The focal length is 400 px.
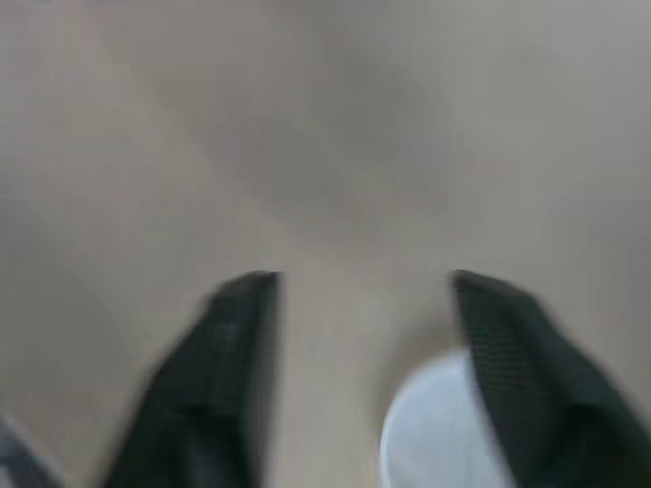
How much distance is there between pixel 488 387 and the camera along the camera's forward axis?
83 mm

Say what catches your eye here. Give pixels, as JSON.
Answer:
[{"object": "white lid", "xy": [437, 427]}]

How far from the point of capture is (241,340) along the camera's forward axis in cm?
6.6

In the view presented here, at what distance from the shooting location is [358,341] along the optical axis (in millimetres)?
143

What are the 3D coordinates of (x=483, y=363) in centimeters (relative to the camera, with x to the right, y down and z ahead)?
(3.3, 2.5, 8.5)

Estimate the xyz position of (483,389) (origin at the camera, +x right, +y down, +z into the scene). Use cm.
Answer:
(3.3, 3.1, 8.5)

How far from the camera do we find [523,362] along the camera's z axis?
0.069 meters

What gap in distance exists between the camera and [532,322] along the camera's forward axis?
69 millimetres

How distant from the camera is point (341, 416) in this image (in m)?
0.138

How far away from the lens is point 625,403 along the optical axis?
61 mm

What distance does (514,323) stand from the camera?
71 millimetres
